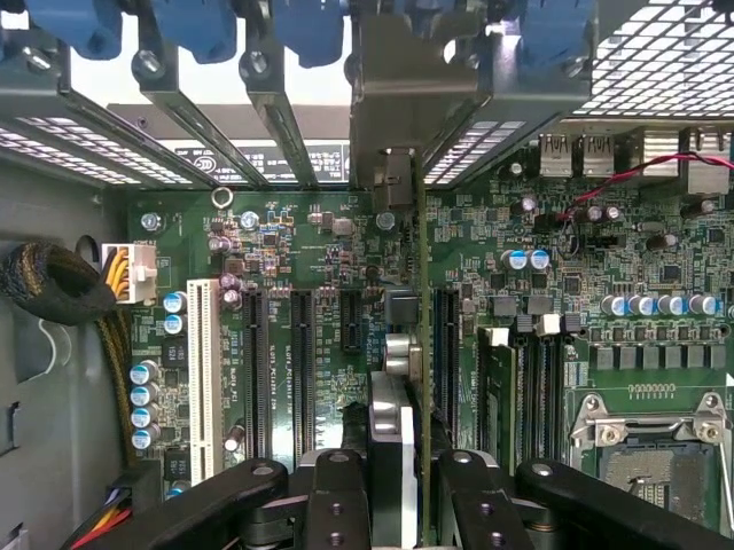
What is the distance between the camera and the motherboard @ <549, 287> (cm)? 19.9cm
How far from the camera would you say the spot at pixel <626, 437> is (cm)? 20.1cm
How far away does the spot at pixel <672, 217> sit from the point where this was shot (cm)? 20.0cm
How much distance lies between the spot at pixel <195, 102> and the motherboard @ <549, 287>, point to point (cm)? 16.2cm
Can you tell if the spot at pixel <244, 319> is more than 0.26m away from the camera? no
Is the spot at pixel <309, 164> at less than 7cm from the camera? no
